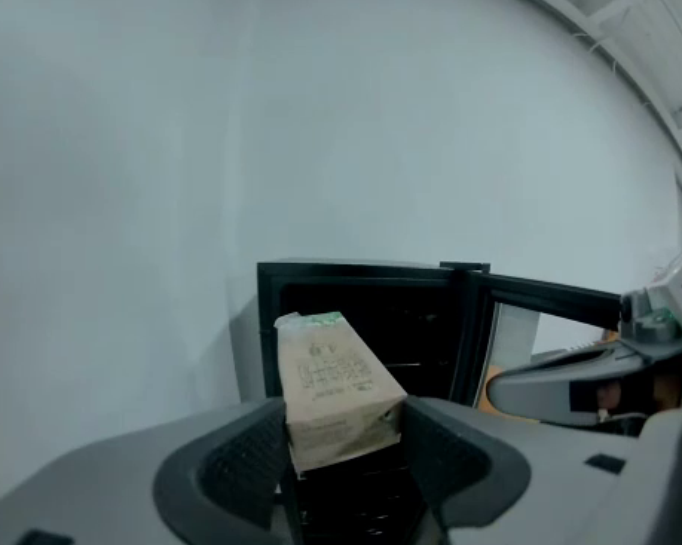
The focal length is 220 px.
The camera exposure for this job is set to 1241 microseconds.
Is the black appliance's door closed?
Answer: No, its door is open.
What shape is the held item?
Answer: It is a rectangular box shape.
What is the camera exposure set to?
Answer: 1241 microseconds
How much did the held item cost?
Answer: I can't tell its price from the photo.
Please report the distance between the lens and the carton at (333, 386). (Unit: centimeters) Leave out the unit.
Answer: 9.4
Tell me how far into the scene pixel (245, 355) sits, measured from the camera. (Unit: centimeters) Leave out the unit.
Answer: 68.8
